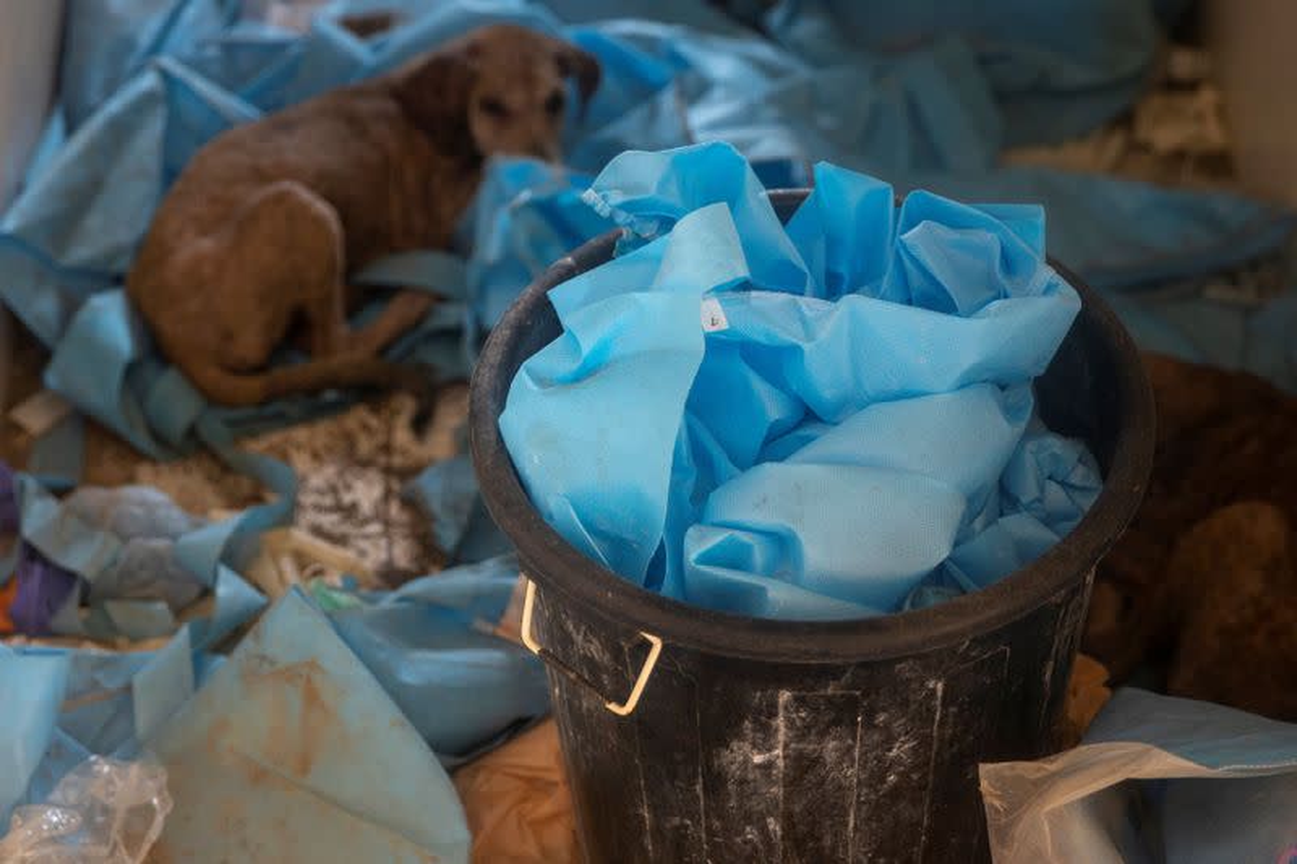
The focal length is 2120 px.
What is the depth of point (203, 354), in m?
2.014
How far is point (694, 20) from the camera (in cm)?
243.9
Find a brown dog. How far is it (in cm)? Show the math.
Pixel: (338, 209)
Endpoints: (162, 349), (558, 41)
Apparent span = √((558 - 162)² + (349 - 41)²) = 502 px
Actual span ≈ 50.0 cm
Distance from the camera = focal length · actual span / apparent span = 2120 · 50.0 / 502 = 211.2 cm
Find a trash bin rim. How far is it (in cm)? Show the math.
Pixel: (780, 633)
Endpoints: (483, 496), (1116, 535)
Apparent span = √((1116 - 483)² + (535 - 496)²) = 634 px
Actual span ≈ 38.4 cm
Distance from the camera = focal length · actual span / apparent span = 2120 · 38.4 / 634 = 128.4 cm
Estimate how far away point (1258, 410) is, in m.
1.744
